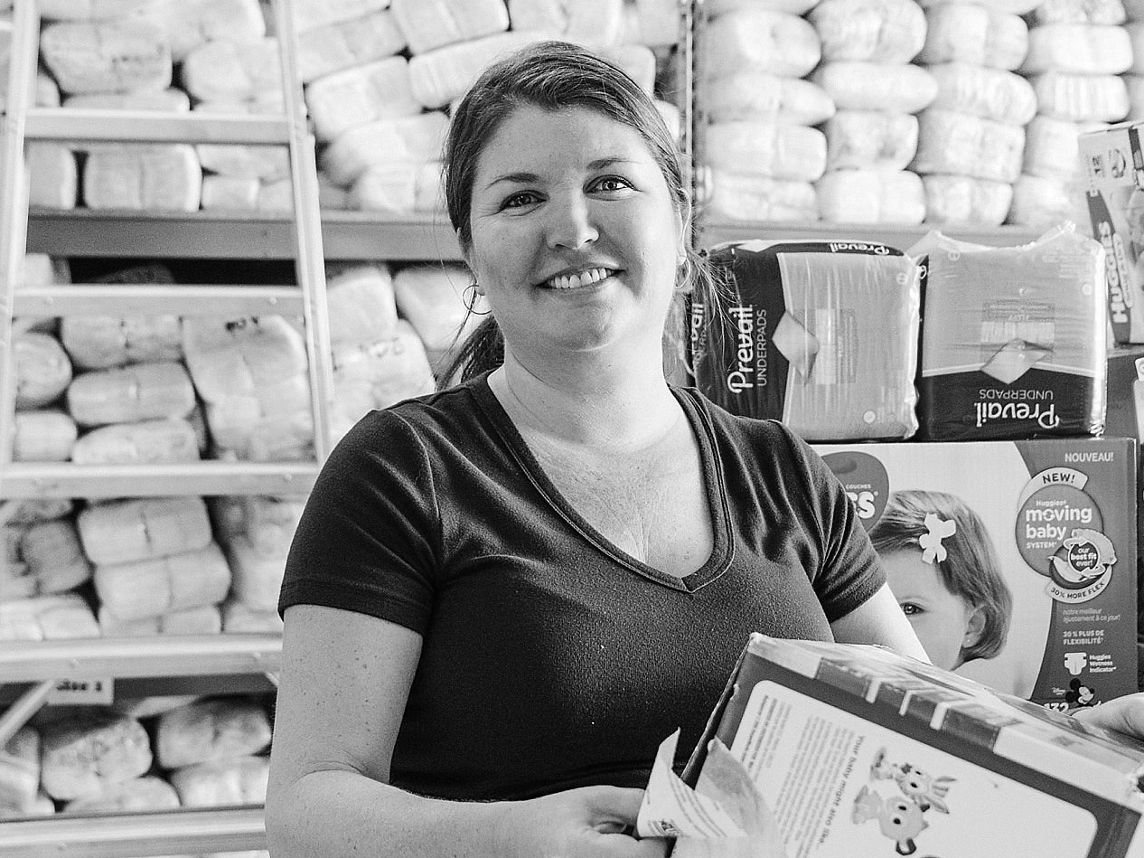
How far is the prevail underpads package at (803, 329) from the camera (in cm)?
174.6
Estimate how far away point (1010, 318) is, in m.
1.786
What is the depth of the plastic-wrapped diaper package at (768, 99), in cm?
230.7
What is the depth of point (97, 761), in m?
2.146
